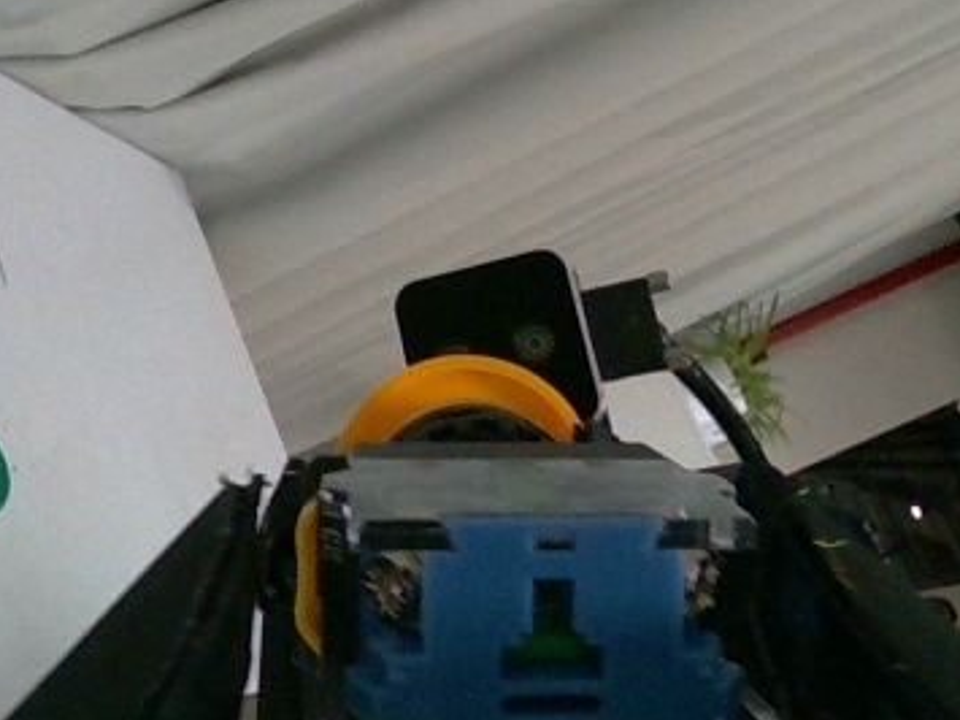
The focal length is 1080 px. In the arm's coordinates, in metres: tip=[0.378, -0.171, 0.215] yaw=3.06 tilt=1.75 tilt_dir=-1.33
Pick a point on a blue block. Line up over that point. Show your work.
Blue block: at (539, 680)
Where the gripper would land: (500, 487)
Error right in the picture ≈ 0.010 m
Error up in the picture ≈ -0.015 m
Picture right, in the arm's axes = (cos(yaw), sin(yaw)) = (cos(3.06), sin(3.06)) = (-0.997, 0.082)
Picture up, in the arm's axes = (-sin(yaw), cos(yaw)) = (-0.082, -0.997)
Move = error right · picture right + error up · picture up = 0.010 · (-0.997, 0.082) + (-0.015) · (-0.082, -0.997) = (-0.009, 0.016) m
Target = tip + move = (0.378, -0.171) + (-0.009, 0.016) = (0.369, -0.155) m
Distance to move = √((-0.009)² + 0.016²) = 0.018 m
Lined up to begin with (within 0.02 m)? 0.018 < 0.02, so yes
